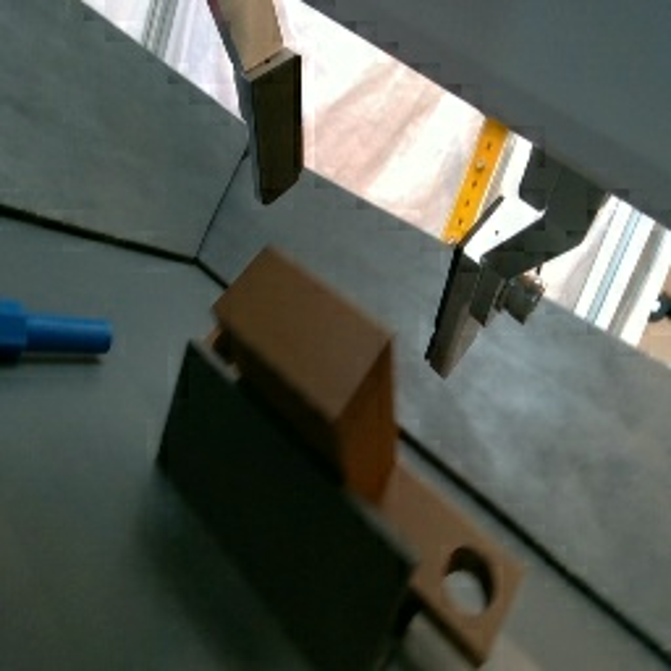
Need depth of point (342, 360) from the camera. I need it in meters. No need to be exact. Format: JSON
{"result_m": 0.13}
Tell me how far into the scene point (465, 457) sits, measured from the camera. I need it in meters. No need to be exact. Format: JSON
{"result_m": 0.35}
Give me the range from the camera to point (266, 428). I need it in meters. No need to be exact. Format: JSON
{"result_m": 0.16}
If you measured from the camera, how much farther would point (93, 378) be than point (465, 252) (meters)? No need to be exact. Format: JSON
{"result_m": 0.12}
